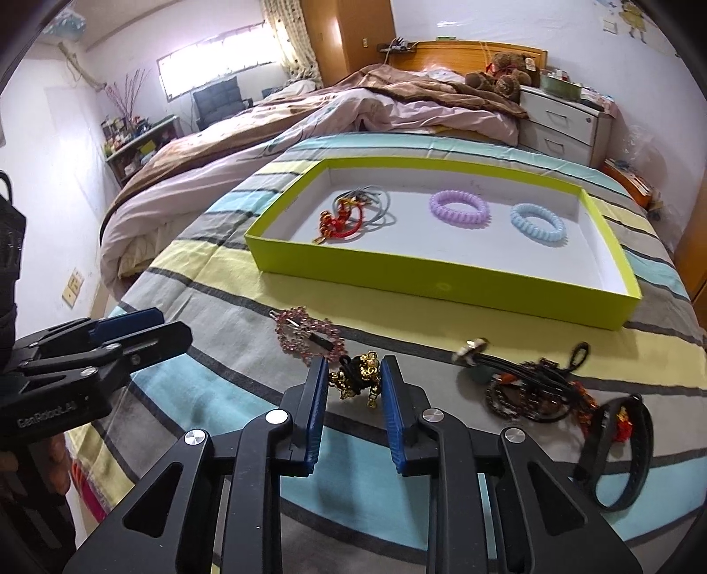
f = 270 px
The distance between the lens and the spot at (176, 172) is 619 mm.
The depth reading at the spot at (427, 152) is 324 mm.
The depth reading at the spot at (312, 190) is 258 mm.
